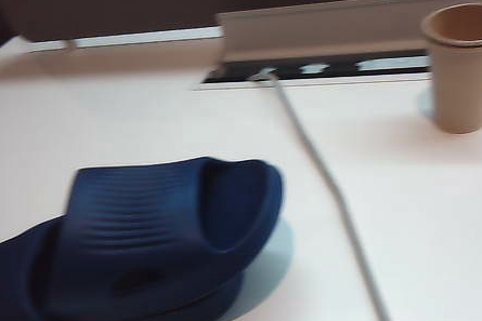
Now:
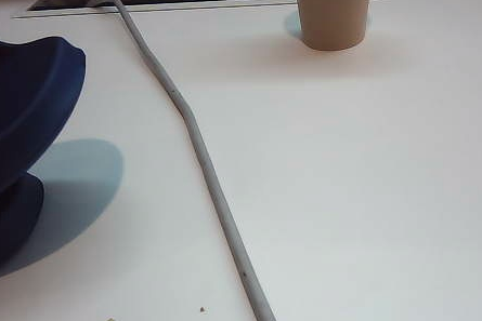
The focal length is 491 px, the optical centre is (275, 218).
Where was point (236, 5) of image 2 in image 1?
[373, 80]
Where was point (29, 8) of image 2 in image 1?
[202, 80]
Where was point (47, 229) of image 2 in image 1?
[246, 291]
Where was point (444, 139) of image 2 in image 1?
out of view
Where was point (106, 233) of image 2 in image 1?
[288, 298]
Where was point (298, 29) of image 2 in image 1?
[429, 109]
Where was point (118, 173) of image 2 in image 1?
[291, 246]
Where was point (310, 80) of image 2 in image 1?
[440, 165]
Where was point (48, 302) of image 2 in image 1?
out of view
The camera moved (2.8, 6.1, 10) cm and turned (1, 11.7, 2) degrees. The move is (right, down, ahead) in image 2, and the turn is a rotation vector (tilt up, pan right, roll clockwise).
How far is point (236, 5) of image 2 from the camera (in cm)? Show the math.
Same point in image 1: (373, 80)
Lens distortion: small
With the camera's turn undone = (373, 80) rotated by (-1, -11.7, -2) degrees = (267, 90)
Parallax in y = 90 − 5 = 85 px
Pixels from centre = 90 − 218 = -128 px
Depth = (focal length × move down − pixels from centre × move ahead) / parallax = (491 × 6.1 − (-128) × 10) / 85 = (2995.1 − (-1280)) / 85 = 4275.1 / 85 = 50.3 cm
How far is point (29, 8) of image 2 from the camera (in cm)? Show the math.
Same point in image 1: (202, 80)
Lens distortion: small
With the camera's turn undone = (202, 80) rotated by (-1, -11.7, -2) degrees = (90, 87)
Parallax in y = 87 − 8 = 79 px
Pixels from centre = 87 − 218 = -131 px
Depth = (focal length × move down − pixels from centre × move ahead) / parallax = (491 × 6.1 − (-131) × 10) / 79 = (2995.1 − (-1310)) / 79 = 4305.1 / 79 = 54.5 cm
